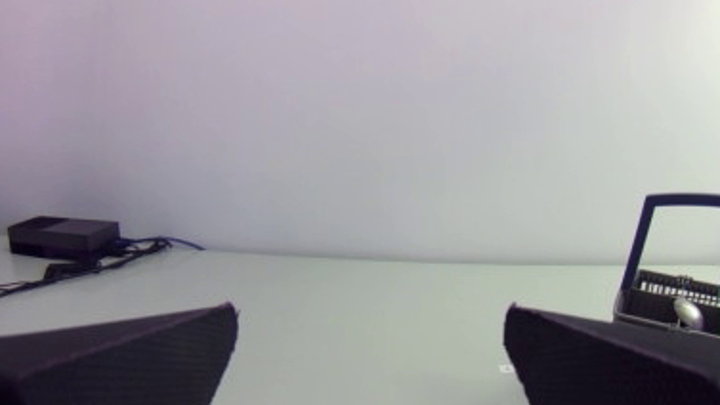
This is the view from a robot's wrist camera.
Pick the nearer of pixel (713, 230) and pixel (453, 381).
pixel (453, 381)

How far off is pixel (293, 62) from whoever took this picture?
about 76.0 cm

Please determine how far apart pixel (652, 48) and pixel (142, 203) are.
about 111.3 cm

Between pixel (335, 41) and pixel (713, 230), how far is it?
about 94.8 cm

